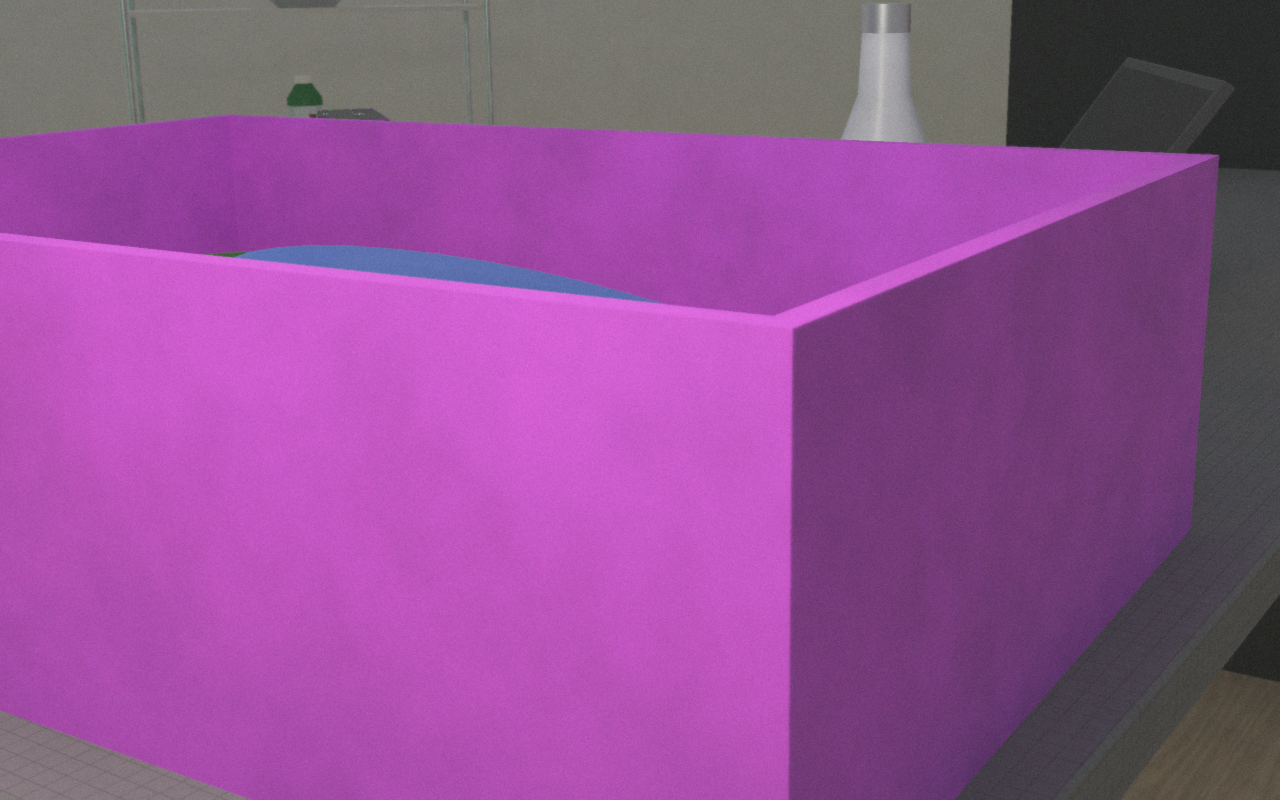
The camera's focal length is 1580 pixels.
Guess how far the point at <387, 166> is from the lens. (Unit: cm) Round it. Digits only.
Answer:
92
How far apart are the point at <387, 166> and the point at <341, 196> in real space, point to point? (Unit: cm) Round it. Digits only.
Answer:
4
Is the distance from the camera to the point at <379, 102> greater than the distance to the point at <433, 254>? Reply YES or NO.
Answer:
YES
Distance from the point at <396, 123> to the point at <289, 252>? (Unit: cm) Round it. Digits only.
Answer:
28
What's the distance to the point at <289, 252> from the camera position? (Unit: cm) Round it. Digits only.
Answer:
65
